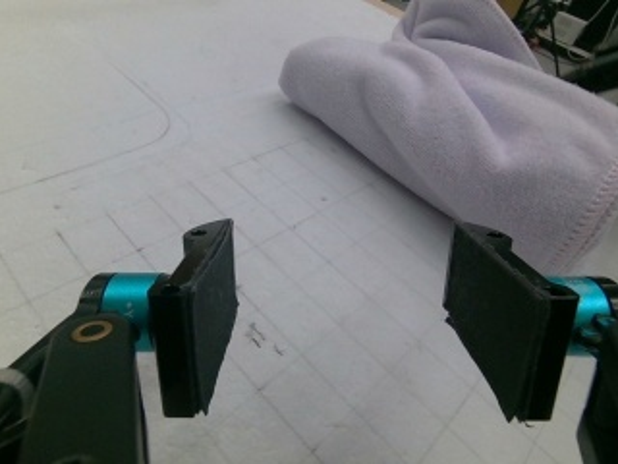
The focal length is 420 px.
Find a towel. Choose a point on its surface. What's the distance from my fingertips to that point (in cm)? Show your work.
Where the fingertips would meet: pixel (337, 259), depth ~ 11.4 cm
Towel: pixel (516, 149), depth ~ 18.8 cm
Ahead = object depth - fingertip depth = 18.8 - 11.4 = 7.4 cm
Right of the fingertips ~ 8.7 cm
Down from the fingertips ~ -4.4 cm
Straight-line distance = sqrt(ahead**2 + right**2 + down**2) = sqrt(7.4**2 + 8.7**2 + (-4.4)**2) = 12.2 cm
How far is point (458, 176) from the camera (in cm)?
19.7
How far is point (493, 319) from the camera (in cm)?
8.4
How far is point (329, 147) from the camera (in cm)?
24.0
